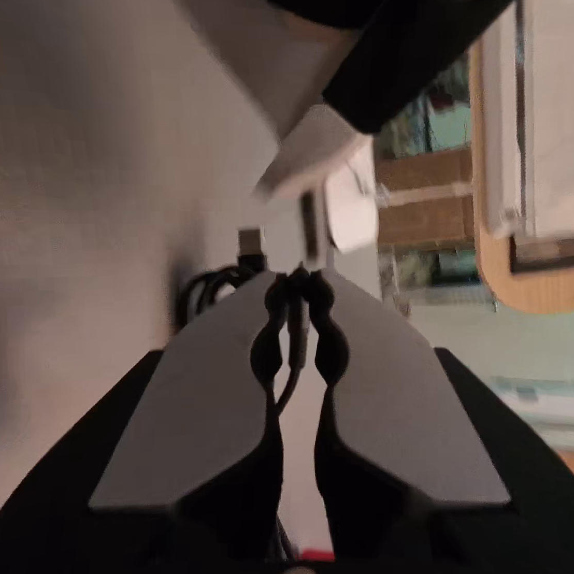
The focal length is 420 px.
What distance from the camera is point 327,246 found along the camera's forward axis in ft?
1.17

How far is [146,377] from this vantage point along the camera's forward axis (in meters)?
0.09

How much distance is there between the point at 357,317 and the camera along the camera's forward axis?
0.10m

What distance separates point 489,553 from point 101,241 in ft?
0.48

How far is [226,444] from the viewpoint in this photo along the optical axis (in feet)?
0.24

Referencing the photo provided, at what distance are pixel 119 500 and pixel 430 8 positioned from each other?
9.3 centimetres

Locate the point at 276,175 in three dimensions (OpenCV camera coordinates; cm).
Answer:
(-0.3, -3.2, 12.4)

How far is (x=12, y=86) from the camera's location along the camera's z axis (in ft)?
0.42

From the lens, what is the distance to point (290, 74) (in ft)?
0.33

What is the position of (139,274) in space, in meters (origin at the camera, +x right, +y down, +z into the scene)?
(-0.058, -0.004, 0.167)

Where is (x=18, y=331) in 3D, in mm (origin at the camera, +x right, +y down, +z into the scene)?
(-78, 13, 125)

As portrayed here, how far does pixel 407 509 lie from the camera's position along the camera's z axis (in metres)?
0.06

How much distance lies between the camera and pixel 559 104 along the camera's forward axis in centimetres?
28.1

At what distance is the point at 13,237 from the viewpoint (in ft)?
0.41
